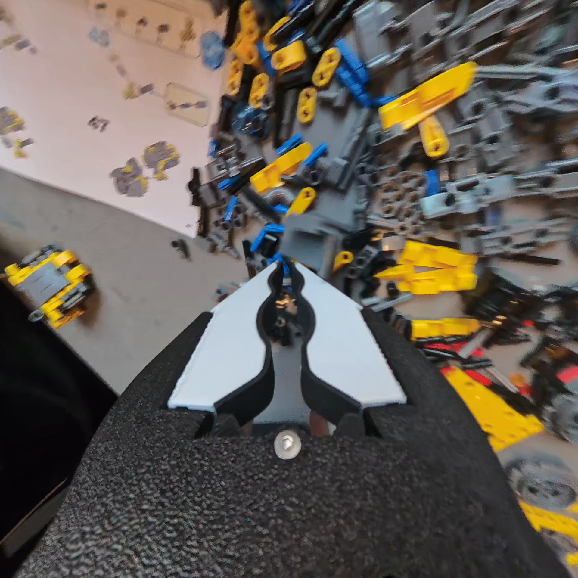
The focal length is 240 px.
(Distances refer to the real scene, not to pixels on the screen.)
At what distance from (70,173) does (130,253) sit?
65 millimetres

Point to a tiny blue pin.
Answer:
[280, 258]

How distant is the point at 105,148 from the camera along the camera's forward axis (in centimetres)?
16.7

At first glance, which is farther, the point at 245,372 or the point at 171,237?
the point at 171,237

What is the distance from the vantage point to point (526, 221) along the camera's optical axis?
12.3 cm

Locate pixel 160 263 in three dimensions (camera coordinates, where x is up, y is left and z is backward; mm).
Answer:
(20, 102, -194)

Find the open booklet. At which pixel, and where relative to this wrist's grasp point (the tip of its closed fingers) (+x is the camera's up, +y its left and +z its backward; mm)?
(94, 94), offset (110, 123, -1)

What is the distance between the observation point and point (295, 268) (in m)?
0.127

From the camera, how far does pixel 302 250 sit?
13.7 cm

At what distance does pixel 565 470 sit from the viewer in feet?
0.526

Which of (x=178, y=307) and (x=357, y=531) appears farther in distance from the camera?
(x=178, y=307)

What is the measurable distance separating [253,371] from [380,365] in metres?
0.039

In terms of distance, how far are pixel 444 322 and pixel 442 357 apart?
0.025 meters

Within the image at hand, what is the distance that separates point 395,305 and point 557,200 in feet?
0.297

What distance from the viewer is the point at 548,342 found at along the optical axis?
142 mm

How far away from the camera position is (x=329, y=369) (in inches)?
2.88

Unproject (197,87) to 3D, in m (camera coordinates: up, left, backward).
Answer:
(0.118, 0.054, -0.142)

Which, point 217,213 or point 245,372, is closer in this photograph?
point 245,372

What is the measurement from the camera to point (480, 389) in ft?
0.516
